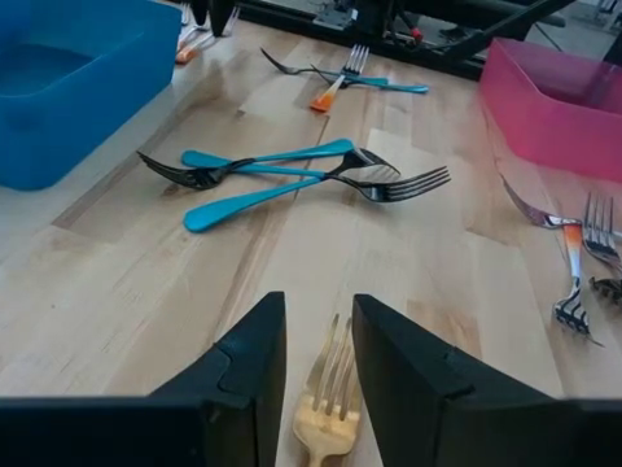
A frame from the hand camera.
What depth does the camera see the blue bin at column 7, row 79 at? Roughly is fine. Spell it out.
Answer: thirty-eight centimetres
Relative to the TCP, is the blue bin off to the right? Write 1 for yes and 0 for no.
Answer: 0
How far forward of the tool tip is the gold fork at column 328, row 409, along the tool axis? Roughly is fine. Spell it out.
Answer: six centimetres
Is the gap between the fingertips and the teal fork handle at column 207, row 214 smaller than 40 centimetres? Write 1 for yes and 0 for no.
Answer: 1
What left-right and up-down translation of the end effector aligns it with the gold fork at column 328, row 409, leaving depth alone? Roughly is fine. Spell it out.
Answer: one centimetre right, then eight centimetres down
